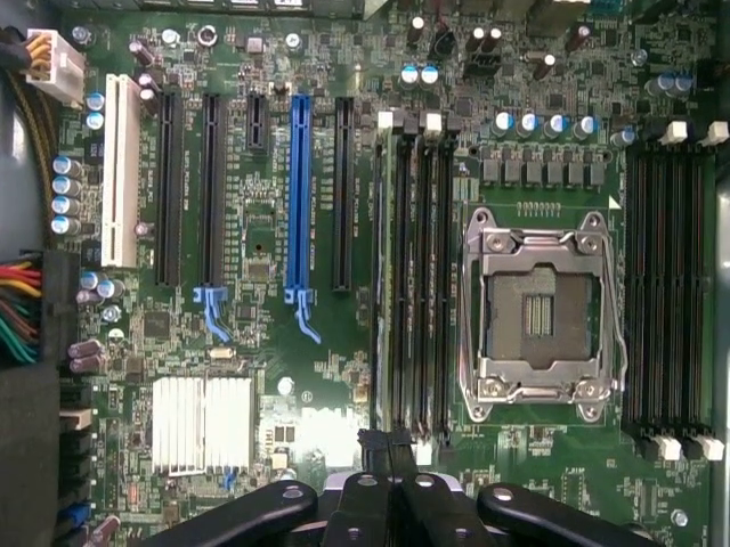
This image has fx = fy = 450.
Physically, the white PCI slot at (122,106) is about 9 centimeters in length.
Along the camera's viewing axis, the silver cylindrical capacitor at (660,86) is 22 centimeters out.
